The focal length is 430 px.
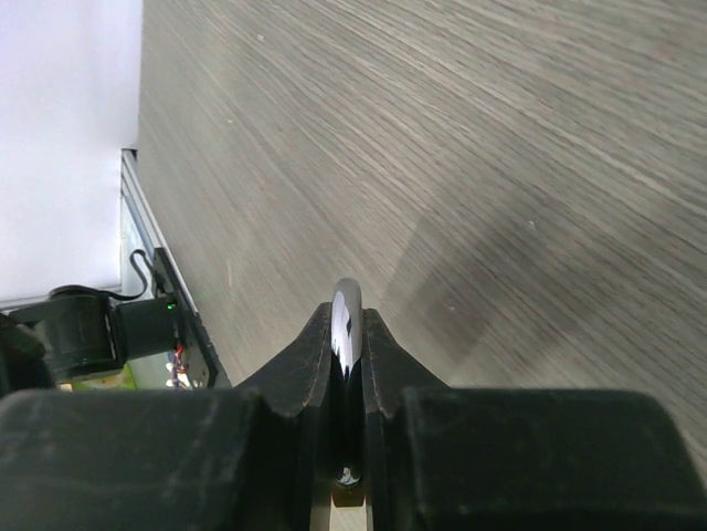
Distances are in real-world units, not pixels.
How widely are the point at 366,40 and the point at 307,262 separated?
128mm

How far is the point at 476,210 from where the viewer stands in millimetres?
165

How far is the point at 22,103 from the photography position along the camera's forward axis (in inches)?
20.94

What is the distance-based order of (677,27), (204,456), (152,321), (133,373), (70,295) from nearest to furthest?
(204,456) < (677,27) < (70,295) < (152,321) < (133,373)

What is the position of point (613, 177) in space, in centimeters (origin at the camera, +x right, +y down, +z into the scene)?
(7.6, -2.6, 12.5)

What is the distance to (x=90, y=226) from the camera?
0.692 metres

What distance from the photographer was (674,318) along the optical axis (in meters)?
0.118

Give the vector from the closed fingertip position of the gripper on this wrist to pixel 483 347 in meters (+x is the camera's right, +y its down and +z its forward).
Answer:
(0.053, 0.015, 0.021)

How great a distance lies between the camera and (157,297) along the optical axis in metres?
0.525

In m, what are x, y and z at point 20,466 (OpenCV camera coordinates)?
(-0.024, 0.014, 0.030)

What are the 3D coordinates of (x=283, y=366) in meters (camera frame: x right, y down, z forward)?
(-0.015, 0.021, 0.090)

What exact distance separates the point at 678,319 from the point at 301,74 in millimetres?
215

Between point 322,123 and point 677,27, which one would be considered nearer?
point 677,27

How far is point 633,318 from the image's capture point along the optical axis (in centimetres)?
12.6

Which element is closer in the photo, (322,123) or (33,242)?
(322,123)

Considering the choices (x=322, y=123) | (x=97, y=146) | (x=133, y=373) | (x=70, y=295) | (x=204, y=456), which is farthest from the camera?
(x=133, y=373)

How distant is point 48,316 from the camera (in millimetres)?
395

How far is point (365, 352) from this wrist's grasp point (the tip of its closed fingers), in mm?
48

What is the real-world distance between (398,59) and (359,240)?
8.7 centimetres

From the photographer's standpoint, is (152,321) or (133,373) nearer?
(152,321)

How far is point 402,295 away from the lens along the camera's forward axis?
204 mm

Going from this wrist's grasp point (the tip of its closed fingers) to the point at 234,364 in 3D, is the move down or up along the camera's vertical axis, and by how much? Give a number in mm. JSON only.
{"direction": "down", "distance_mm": 72}

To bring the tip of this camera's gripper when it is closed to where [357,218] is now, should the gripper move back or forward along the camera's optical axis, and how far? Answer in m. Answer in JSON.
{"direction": "forward", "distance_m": 0.074}

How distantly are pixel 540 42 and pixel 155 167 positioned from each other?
1.603 ft

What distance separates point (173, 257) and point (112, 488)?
51.2cm

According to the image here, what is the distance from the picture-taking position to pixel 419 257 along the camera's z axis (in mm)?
192
